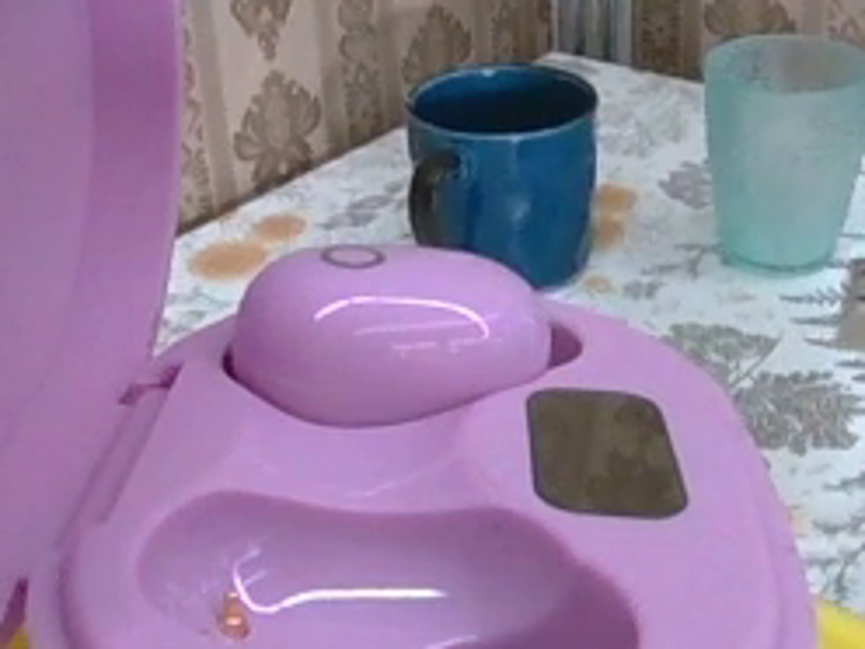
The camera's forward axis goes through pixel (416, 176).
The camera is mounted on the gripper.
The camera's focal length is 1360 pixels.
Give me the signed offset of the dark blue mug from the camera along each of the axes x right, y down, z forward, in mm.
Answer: [48, -9, 600]
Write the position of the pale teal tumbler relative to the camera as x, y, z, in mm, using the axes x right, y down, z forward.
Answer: [163, -35, 594]
